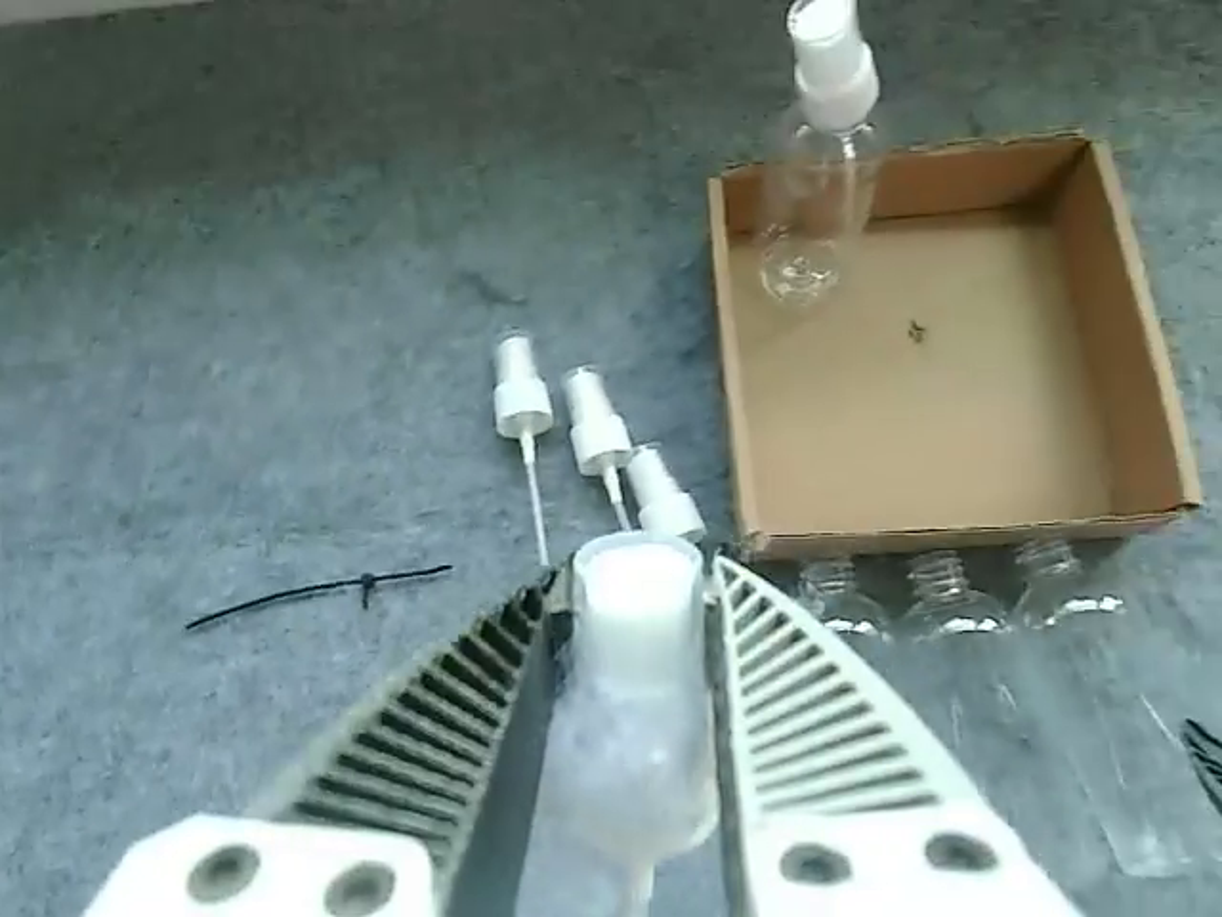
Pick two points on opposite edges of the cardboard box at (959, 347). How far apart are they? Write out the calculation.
Real size: about 15.1 cm
Opposite edges: (724, 371), (1158, 327)
Size in the image = sqrt((1158 - 724)^2 + (371 - 327)^2) = 436 px
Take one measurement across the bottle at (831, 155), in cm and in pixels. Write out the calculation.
Real size: about 3.6 cm
Opposite edges: (775, 147), (879, 162)
Size in the image = sqrt((879 - 775)^2 + (162 - 147)^2) = 105 px
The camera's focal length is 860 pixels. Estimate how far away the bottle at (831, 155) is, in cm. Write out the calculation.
Distance = focal length * real size / size in the image = 860 * 3.6 / 105 = 29.5 cm
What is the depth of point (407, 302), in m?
0.383
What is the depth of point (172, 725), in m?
0.332
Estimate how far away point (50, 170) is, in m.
0.425
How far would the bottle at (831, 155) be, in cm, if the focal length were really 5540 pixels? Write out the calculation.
Distance = focal length * real size / size in the image = 5540 * 3.6 / 105 = 189.9 cm
